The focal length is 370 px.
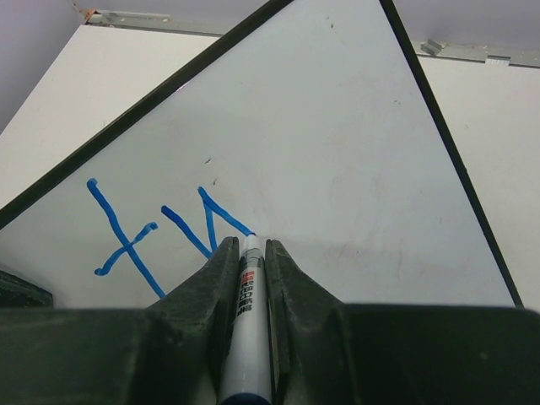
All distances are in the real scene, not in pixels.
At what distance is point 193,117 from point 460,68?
0.400 meters

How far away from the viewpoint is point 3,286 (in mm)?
140

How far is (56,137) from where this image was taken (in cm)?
54.3

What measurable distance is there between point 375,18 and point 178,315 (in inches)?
5.96

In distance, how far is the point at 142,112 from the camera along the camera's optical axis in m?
0.149

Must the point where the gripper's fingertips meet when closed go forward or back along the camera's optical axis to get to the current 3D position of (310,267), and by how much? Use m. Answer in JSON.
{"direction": "forward", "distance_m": 0.046}

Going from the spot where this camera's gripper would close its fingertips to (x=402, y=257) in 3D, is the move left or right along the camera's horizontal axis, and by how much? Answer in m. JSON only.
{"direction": "right", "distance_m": 0.083}

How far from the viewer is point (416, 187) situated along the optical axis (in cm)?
19.8

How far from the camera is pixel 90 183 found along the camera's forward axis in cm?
15.0

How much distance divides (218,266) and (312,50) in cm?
10.5

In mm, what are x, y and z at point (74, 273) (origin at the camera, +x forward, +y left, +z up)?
(159, 87, -32)

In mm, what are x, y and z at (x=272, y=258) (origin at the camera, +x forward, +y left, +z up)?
(117, -1, -18)

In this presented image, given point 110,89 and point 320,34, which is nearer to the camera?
point 320,34

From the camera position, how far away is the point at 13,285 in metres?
0.143

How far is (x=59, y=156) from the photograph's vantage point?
0.524 metres

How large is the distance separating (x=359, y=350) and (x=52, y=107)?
2.209 feet

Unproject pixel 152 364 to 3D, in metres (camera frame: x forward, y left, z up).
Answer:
(0.036, 0.012, -0.016)

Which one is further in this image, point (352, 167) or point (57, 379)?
point (352, 167)

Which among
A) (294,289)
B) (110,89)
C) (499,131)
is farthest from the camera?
(110,89)

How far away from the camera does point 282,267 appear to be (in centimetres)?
10.8

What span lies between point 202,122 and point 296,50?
2.02 inches

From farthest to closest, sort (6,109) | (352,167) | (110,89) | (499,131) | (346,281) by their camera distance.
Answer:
(6,109) → (110,89) → (499,131) → (346,281) → (352,167)

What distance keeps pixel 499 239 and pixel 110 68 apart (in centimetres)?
58.6

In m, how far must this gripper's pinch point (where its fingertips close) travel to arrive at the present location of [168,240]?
0.043

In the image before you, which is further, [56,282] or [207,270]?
[56,282]

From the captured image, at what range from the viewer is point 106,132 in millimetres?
147

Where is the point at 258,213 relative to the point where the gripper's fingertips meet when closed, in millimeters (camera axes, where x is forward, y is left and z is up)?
(28, -2, 13)
